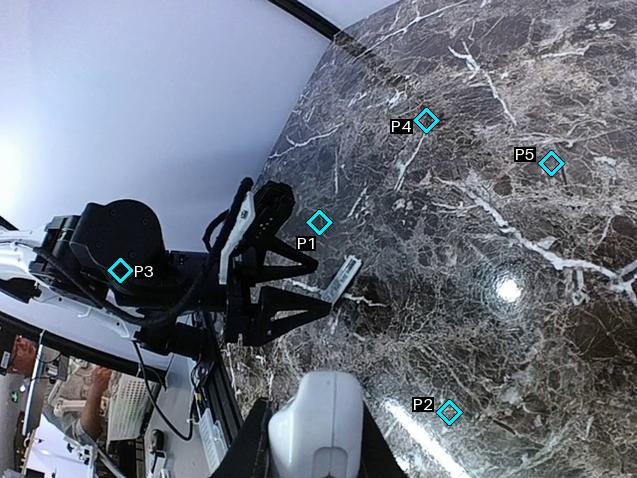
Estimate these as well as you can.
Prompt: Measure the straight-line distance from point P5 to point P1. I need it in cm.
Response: 29.3

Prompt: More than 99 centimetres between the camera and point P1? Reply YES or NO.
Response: NO

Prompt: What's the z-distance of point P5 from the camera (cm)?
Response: 19.0

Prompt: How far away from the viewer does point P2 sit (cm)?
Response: 19.2

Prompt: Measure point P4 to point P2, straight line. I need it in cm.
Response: 27.3

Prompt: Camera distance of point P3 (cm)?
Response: 20.4

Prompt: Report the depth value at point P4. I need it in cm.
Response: 32.6

